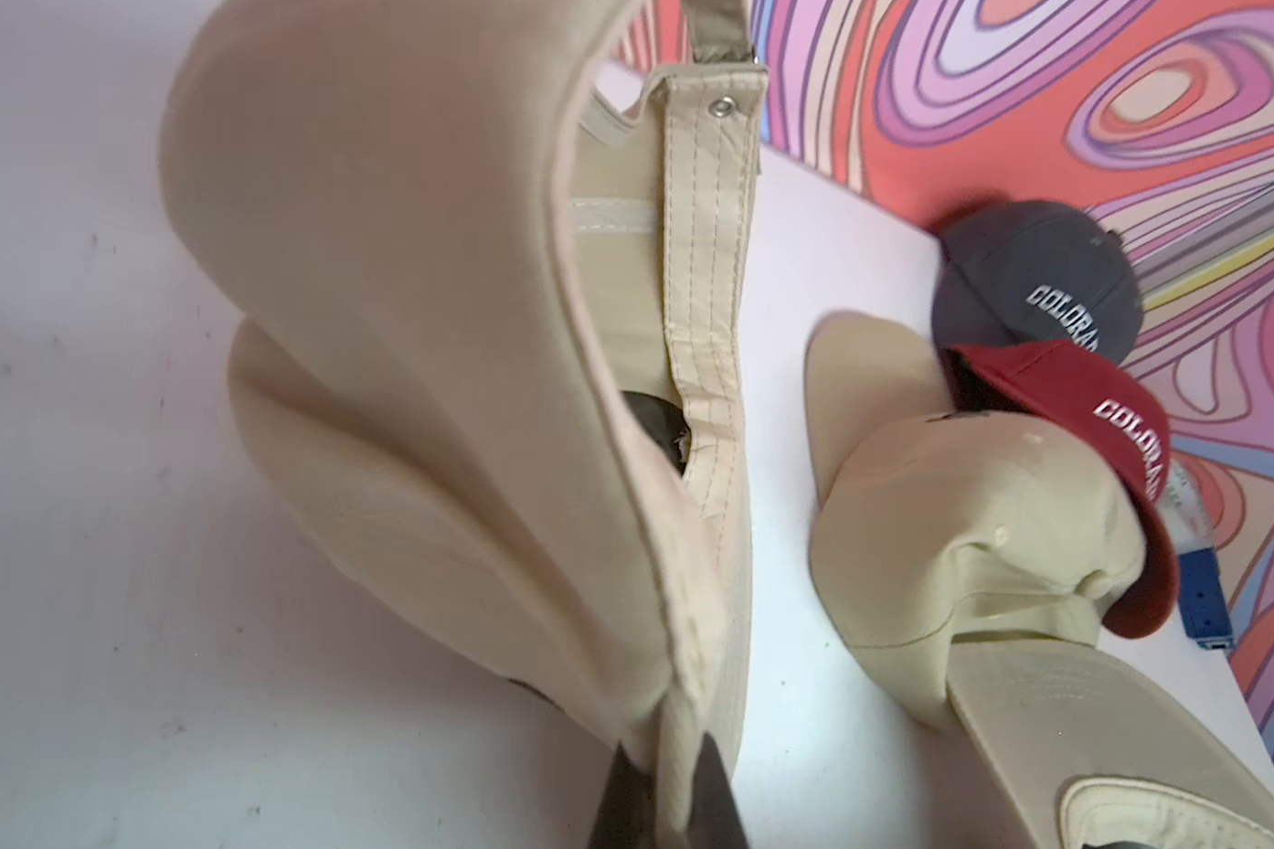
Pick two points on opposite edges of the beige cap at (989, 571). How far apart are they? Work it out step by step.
Actual size ≈ 19.6 cm
Opposite edges: (812, 453), (1092, 641)
Apparent size = sqrt((1092 - 812)^2 + (641 - 453)^2) = 337 px
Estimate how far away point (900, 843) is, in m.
0.277
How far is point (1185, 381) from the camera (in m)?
0.719
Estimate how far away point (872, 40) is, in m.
0.455
